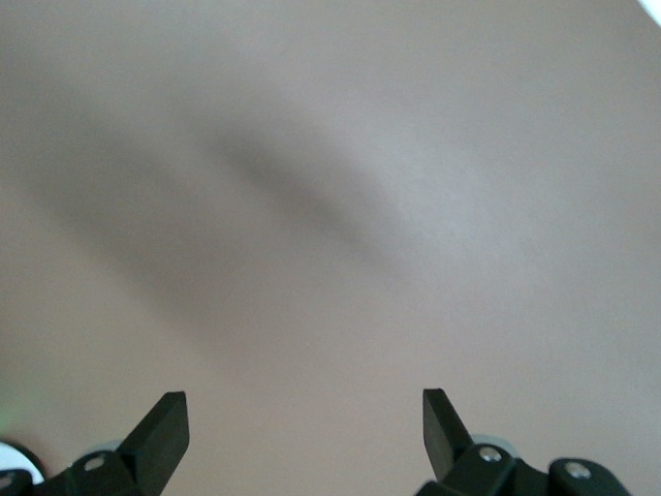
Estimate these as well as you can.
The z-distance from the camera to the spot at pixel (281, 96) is 0.459 m.
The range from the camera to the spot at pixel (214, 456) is 0.553 m.
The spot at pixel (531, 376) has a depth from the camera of 0.487 m.
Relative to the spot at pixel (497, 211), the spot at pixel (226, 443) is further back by 0.090 m.
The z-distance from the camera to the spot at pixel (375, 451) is 0.527 m.
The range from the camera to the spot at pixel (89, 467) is 0.100 m.
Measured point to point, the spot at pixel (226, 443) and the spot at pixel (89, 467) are 0.502 m apart.
